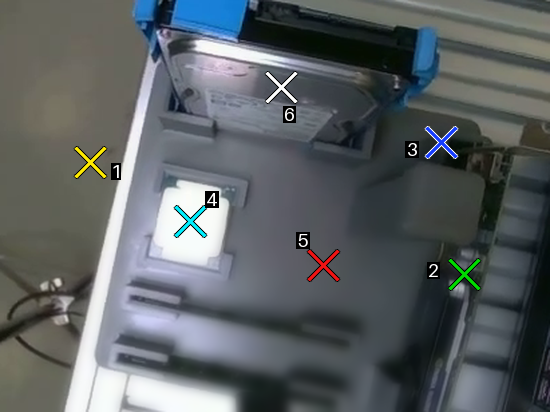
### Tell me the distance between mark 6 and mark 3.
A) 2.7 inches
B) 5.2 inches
B)

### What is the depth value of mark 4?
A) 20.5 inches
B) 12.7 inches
B)

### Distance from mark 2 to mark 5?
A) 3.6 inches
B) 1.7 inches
A)

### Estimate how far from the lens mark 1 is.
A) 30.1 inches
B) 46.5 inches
B)

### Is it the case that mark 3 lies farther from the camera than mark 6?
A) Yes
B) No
A)

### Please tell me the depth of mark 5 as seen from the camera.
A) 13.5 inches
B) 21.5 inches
A)

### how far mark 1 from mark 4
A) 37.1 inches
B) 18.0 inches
A)

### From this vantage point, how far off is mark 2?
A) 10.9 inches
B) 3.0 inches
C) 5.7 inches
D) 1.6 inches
A)

